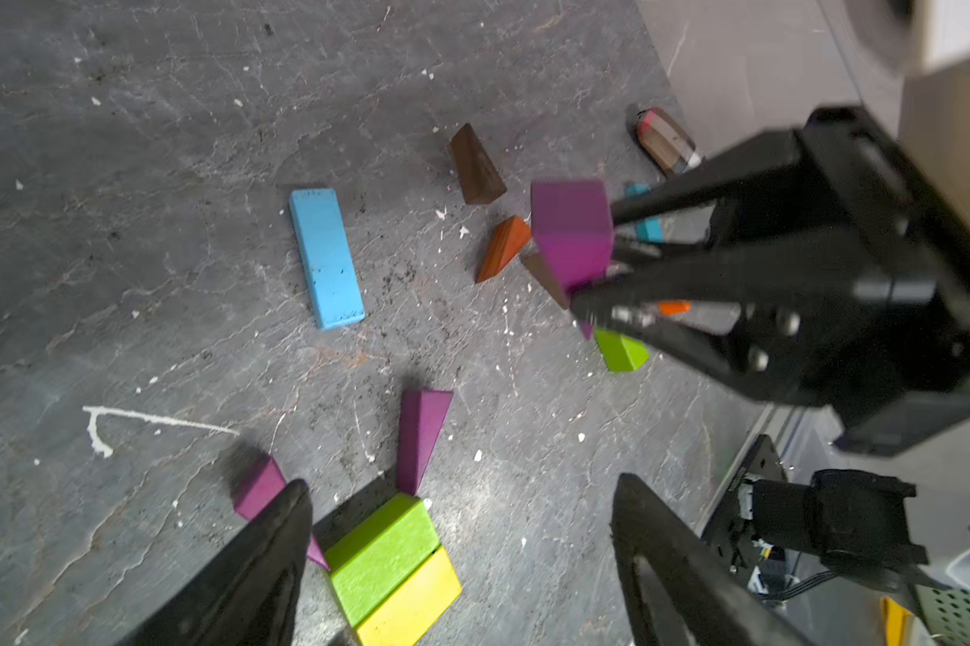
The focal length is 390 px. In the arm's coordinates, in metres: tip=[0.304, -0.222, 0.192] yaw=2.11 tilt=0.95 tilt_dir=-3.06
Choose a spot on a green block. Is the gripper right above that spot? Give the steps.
Green block: at (376, 557)
Where the gripper would land: (311, 462)
Gap right in the picture ≈ 0.034 m
Gap up in the picture ≈ -0.045 m
Picture right, in the arm's axes = (cos(yaw), sin(yaw)) = (cos(2.11), sin(2.11)) = (-0.513, 0.858)
Picture up, in the arm's axes = (-sin(yaw), cos(yaw)) = (-0.858, -0.513)
Move = gap right · picture right + gap up · picture up = 0.034 · (-0.513, 0.858) + (-0.045) · (-0.858, -0.513) = (0.021, 0.052) m
Target = tip + move = (0.304, -0.222) + (0.021, 0.052) = (0.325, -0.170) m
Length of the move = √(0.021² + 0.052²) = 0.056 m
Lined up (within 0.02 m)? 0.056 ≥ 0.02, so no
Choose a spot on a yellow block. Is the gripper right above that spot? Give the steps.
Yellow block: at (407, 613)
Where the gripper would land: (311, 462)
Gap right in the picture ≈ 0.055 m
Gap up in the picture ≈ -0.072 m
Picture right, in the arm's axes = (cos(yaw), sin(yaw)) = (cos(2.11), sin(2.11)) = (-0.513, 0.858)
Picture up, in the arm's axes = (-sin(yaw), cos(yaw)) = (-0.858, -0.513)
Move = gap right · picture right + gap up · picture up = 0.055 · (-0.513, 0.858) + (-0.072) · (-0.858, -0.513) = (0.034, 0.084) m
Target = tip + move = (0.304, -0.222) + (0.034, 0.084) = (0.338, -0.138) m
Length of the move = √(0.034² + 0.084²) = 0.091 m
Lined up (within 0.02 m)? 0.091 ≥ 0.02, so no
